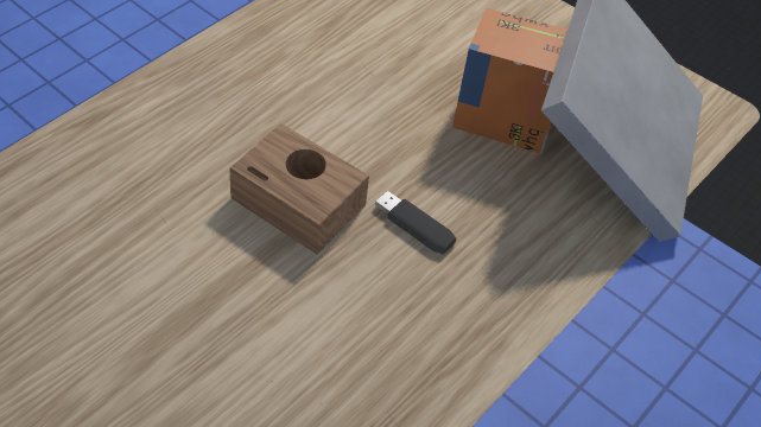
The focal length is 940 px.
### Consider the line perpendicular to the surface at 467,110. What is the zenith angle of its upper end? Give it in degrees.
90

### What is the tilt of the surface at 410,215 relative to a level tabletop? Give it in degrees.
1

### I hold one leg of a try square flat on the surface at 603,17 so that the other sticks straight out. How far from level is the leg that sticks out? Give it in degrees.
49

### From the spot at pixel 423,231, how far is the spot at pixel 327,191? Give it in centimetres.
6.4

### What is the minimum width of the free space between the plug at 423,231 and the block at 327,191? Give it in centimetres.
0.6

